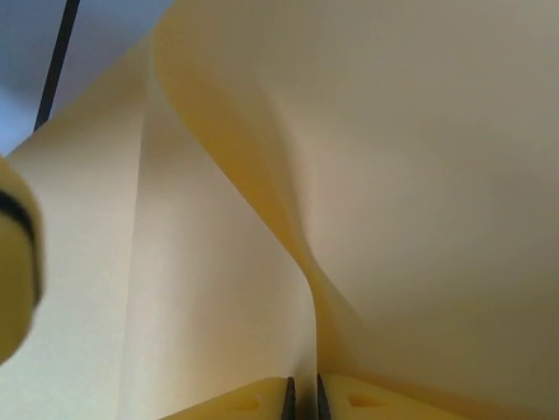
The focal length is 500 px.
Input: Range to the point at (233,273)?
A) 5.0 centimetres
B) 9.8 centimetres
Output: B
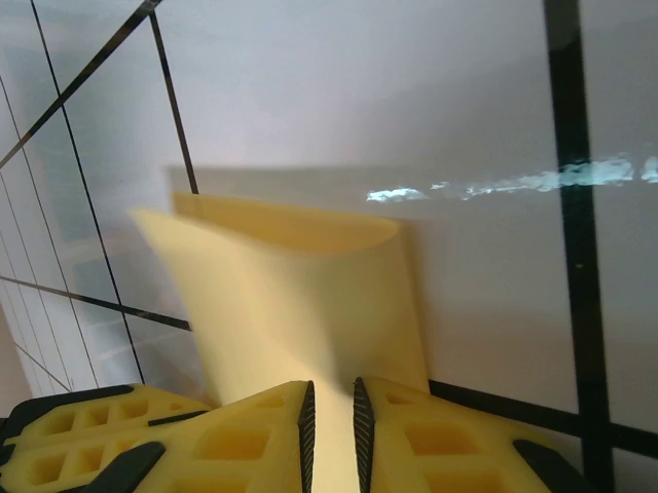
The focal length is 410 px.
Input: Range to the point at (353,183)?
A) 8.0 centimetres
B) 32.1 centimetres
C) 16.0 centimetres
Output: A
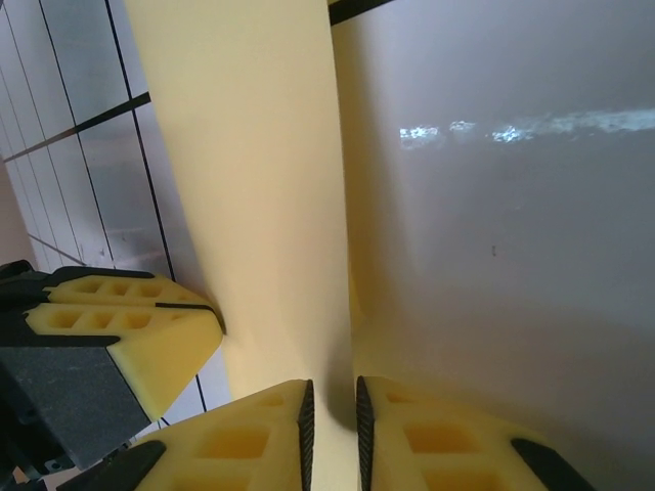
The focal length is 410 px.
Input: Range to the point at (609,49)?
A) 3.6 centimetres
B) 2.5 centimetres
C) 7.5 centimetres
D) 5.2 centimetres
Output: D
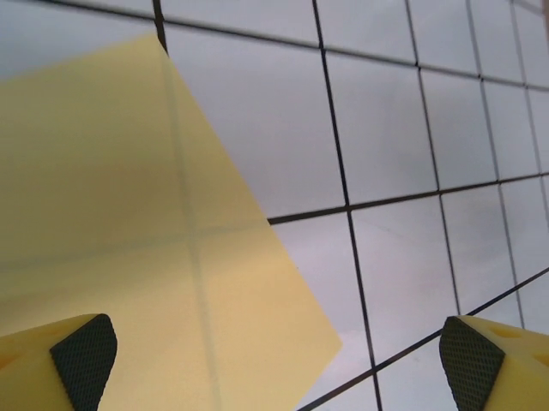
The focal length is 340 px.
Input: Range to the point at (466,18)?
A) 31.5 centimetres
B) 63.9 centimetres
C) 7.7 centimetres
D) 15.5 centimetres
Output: A
